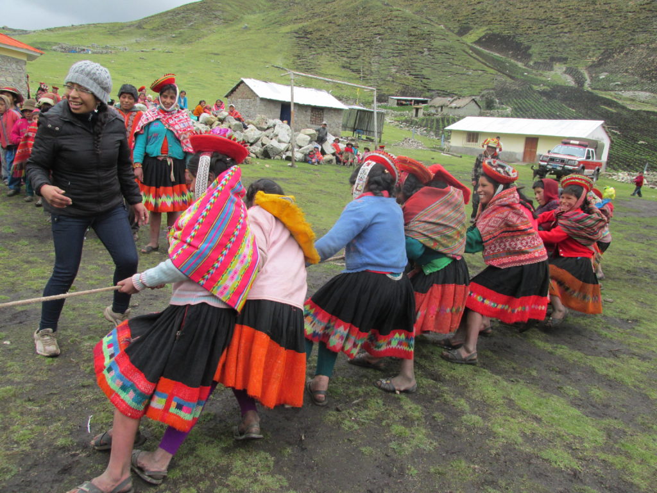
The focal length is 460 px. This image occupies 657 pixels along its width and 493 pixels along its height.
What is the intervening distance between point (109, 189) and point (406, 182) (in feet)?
7.40

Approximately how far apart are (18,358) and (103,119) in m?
1.72

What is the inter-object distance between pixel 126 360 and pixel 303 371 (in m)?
0.90

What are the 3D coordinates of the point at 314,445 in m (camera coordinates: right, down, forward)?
(-0.08, 1.15, 2.68)

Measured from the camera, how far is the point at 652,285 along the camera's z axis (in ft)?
23.4

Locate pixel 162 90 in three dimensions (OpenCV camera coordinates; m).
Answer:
(-1.92, -1.81, 5.37)

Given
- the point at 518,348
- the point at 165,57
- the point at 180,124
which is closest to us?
the point at 518,348

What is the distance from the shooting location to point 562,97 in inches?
2073

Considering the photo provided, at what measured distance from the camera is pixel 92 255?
5.57m

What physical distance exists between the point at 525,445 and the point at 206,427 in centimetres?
197

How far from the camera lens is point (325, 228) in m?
8.27

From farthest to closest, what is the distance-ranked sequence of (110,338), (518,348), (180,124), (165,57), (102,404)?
1. (165,57)
2. (180,124)
3. (518,348)
4. (102,404)
5. (110,338)

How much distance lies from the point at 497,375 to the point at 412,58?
7986 centimetres

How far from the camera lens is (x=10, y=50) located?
53.9 feet

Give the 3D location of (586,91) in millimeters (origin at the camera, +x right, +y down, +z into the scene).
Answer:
(30963, -18578, 55531)

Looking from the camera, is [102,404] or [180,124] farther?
[180,124]

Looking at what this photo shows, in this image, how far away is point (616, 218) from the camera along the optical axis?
1341 cm

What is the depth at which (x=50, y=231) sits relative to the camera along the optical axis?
6242 mm

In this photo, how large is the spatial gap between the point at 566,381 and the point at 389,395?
1.66 meters

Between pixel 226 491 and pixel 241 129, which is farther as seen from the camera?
pixel 241 129

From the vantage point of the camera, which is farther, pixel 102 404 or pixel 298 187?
pixel 298 187

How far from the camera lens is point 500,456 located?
2779mm

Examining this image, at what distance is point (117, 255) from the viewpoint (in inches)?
131
